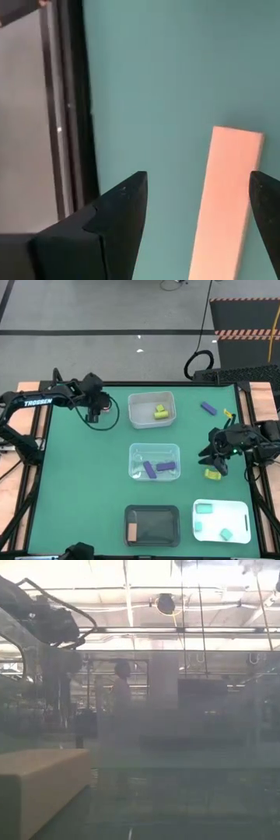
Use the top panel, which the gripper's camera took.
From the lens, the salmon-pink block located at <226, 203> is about 15.1 cm away.
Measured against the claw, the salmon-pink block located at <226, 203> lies right.
